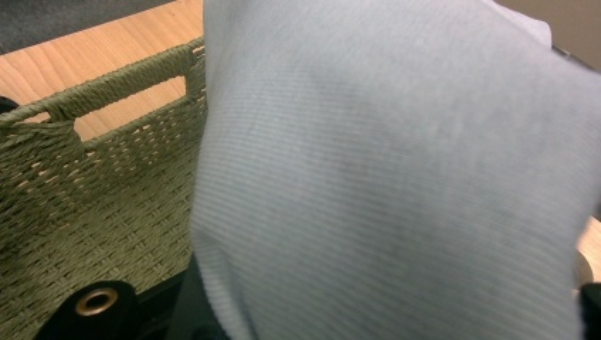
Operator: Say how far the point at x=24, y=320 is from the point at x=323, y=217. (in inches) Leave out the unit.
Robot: 10.1
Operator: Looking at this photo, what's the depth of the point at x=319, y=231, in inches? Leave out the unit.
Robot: 2.2
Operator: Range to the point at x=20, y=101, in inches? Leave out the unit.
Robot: 11.5
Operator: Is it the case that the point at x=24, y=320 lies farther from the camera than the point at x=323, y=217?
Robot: yes
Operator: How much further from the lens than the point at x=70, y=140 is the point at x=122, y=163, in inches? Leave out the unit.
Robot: 2.2
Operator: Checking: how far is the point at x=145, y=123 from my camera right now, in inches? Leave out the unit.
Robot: 8.9
